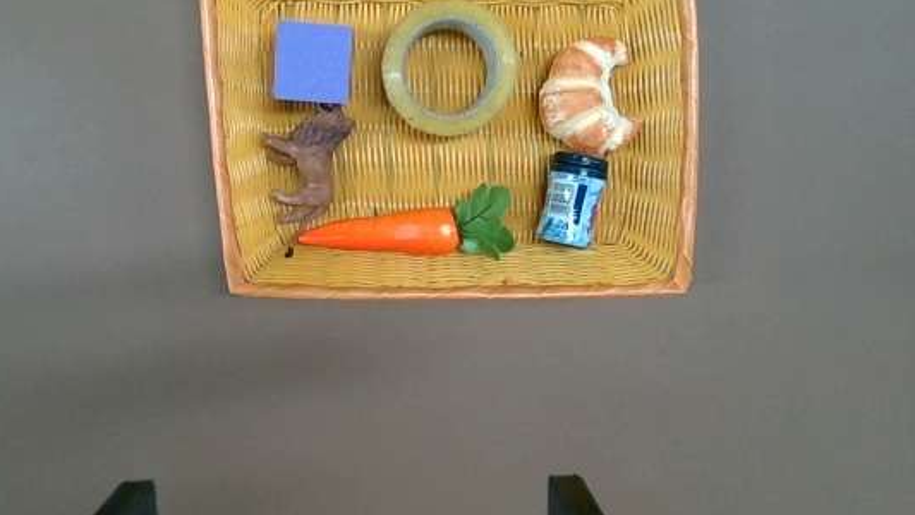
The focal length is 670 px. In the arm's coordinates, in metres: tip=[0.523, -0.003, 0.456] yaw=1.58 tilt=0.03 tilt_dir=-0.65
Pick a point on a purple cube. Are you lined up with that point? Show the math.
Purple cube: pixel (313, 62)
Going straight down, the gripper lands at: (392, 244)
Offset right in the picture ≈ -0.060 m
Offset up in the picture ≈ 0.154 m
Picture right, in the arm's axes = (cos(yaw), sin(yaw)) = (cos(1.58), sin(1.58)) = (-0.009, 1.000)
Picture up, in the arm's axes = (-sin(yaw), cos(yaw)) = (-1.000, -0.009)
Move = offset right × picture right + offset up × picture up = -0.060 × (-0.009, 1.000) + 0.154 × (-1.000, -0.009) = (-0.153, -0.061) m
Goal = tip + move = (0.523, -0.003) + (-0.153, -0.061) = (0.370, -0.064) m
Distance to move = √((-0.153)² + (-0.061)²) = 0.165 m
Lined up (within 0.02 m)? 0.165 ≥ 0.02, so no
